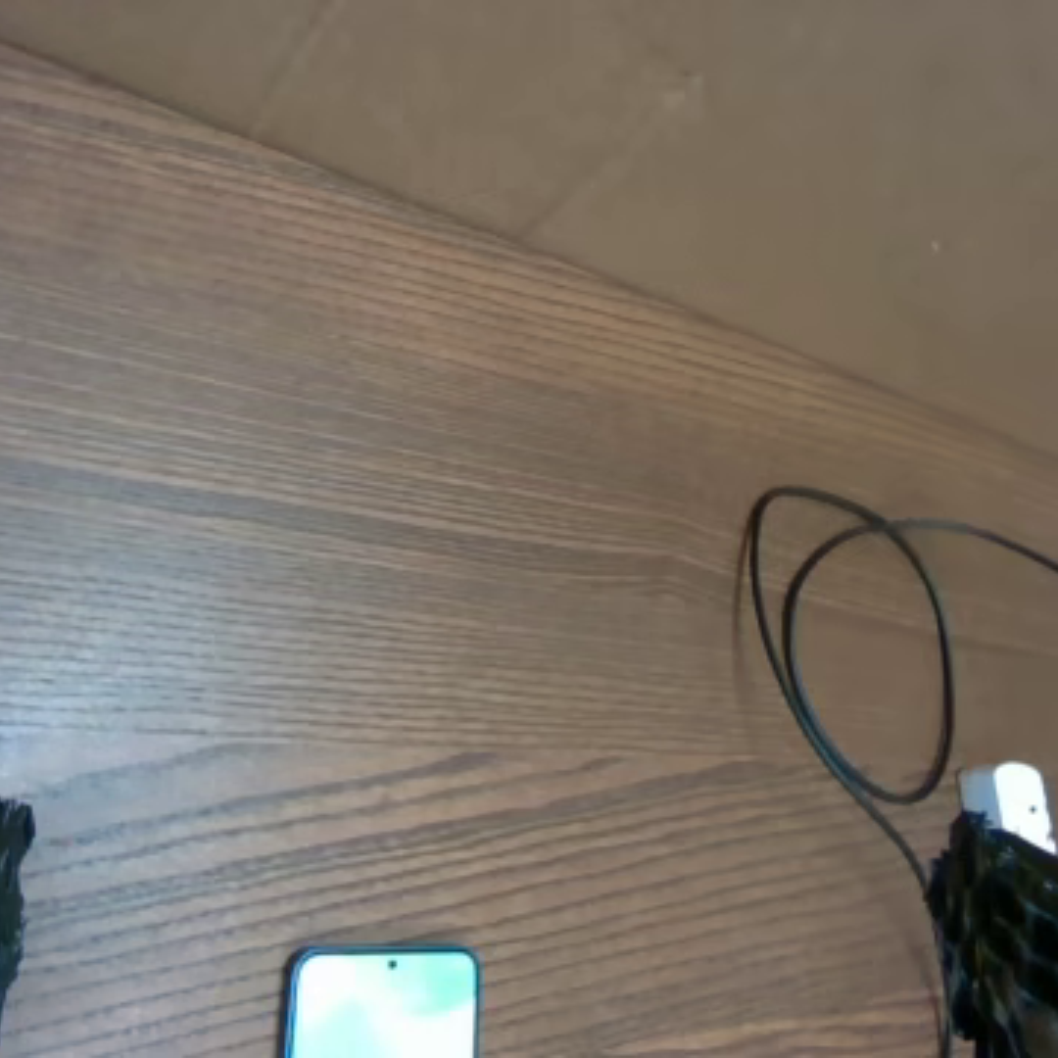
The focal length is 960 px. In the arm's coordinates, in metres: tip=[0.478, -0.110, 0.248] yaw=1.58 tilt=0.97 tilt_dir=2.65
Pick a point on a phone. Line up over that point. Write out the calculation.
Phone: pixel (383, 1000)
Going straight down, the gripper lands at: (14, 870)
Offset right in the image ≈ 0.126 m
Offset up in the image ≈ -0.041 m
Image right, in the arm's axes = (cos(yaw), sin(yaw)) = (cos(1.58), sin(1.58)) = (-0.009, 1.000)
Image up, in the arm's axes = (-sin(yaw), cos(yaw)) = (-1.000, -0.009)
Move = offset right × image right + offset up × image up = 0.126 × (-0.009, 1.000) + (-0.041) × (-1.000, -0.009) = (0.040, 0.126) m
Goal = tip + move = (0.478, -0.110) + (0.040, 0.126) = (0.518, 0.016) m
Distance to move = √(0.040² + 0.126²) = 0.132 m
Already lined up (within 0.02 m)? 0.132 ≥ 0.02, so no
